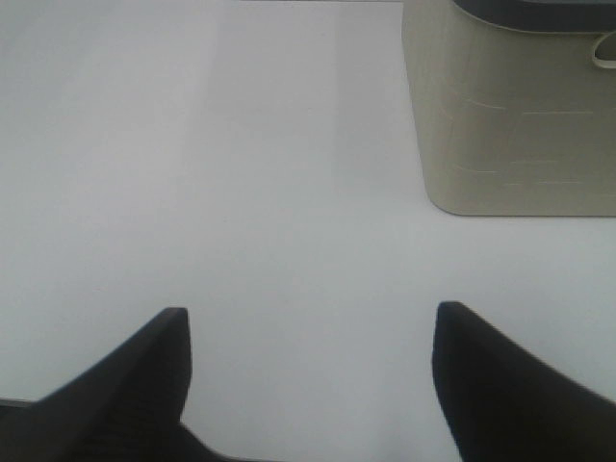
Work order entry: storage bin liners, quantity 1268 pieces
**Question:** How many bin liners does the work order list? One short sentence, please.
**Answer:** The work order lists 1268 pieces.

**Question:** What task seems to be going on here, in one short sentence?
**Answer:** The exact task isn't clear, but an empty gripper is held over a pale surface near a container.

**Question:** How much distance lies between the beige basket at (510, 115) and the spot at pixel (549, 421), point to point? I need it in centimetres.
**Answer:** Approx. 29.5 centimetres.

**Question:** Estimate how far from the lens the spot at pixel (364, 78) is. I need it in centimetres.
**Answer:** Approx. 56.6 centimetres.

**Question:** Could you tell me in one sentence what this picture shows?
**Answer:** A mostly bare, pale surface is seen from above, with part of a beige-grey container with a dark rim at the top right and two dark, blurry gripper tips at the bottom edge.

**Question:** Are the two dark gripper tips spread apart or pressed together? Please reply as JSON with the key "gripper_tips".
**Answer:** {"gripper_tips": "spread apart"}

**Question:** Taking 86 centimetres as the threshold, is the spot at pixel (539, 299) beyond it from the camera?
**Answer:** Nope.

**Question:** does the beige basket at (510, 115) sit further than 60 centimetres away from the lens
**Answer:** Nope.

